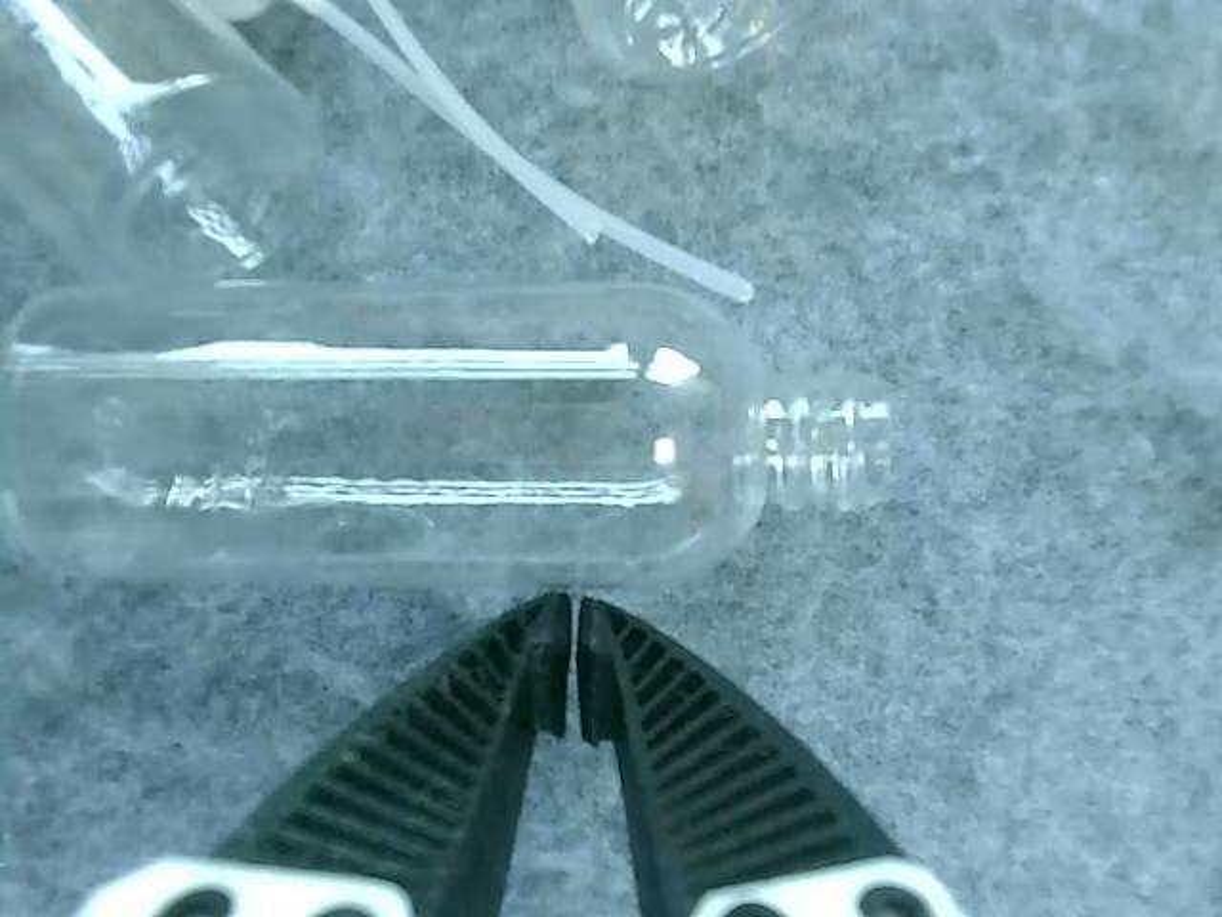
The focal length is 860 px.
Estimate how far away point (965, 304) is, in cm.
13.9
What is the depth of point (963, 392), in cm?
13.7
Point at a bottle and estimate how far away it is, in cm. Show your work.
Pixel: (231, 430)
Endpoints: (444, 583), (445, 292)
Size in pixels = √((445 - 444)² + (583 - 292)²) = 291 px
Real size ≈ 4.7 cm
Depth = focal length · real size / size in pixels = 860 · 4.7 / 291 = 13.9 cm
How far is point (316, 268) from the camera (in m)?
0.144
